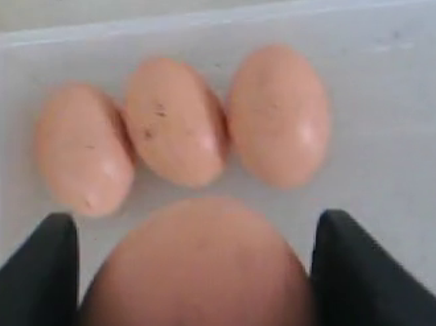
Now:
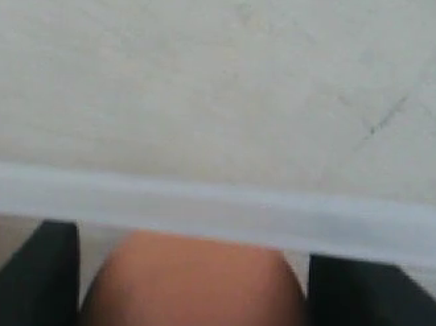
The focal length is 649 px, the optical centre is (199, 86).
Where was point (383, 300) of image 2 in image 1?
on the gripper
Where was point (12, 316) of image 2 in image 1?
on the gripper
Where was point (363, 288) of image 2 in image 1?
on the gripper
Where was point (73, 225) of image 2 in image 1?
on the gripper
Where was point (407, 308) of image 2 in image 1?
on the gripper
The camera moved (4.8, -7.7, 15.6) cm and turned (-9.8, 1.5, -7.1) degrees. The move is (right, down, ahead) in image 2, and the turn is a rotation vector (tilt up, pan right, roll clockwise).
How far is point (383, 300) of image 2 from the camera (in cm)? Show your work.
Same point in image 1: it moves with the camera, so can't triangulate
Estimated depth: about 8.6 cm
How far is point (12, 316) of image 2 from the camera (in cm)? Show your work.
Same point in image 1: it moves with the camera, so can't triangulate
Estimated depth: about 8.4 cm
